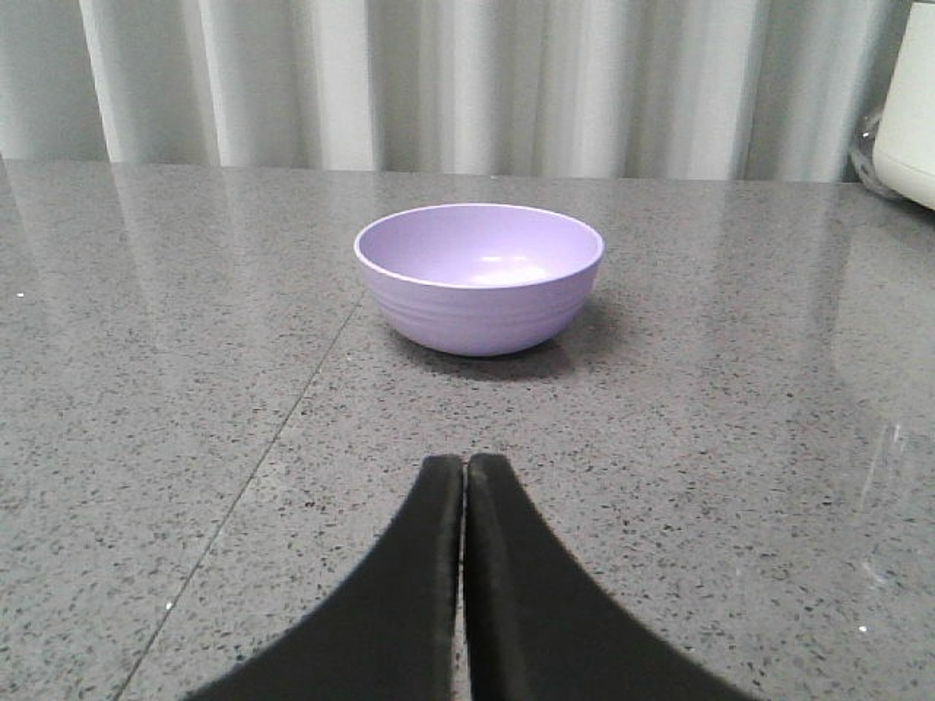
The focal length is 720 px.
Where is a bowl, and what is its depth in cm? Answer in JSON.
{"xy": [462, 256], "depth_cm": 44.4}
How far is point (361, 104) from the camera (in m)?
0.731
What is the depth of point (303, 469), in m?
0.300
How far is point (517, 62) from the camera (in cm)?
72.2
